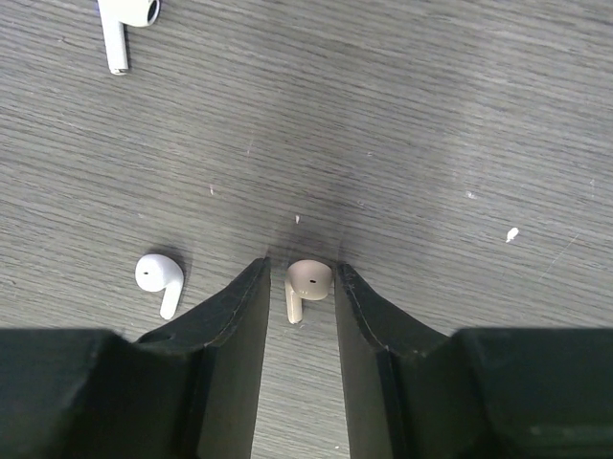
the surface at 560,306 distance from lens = 0.148 metres
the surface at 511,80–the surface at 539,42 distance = 0.013 metres
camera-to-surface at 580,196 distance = 0.132 metres
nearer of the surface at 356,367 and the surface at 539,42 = the surface at 356,367
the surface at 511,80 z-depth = 0.120 metres
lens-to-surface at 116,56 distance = 0.124 metres
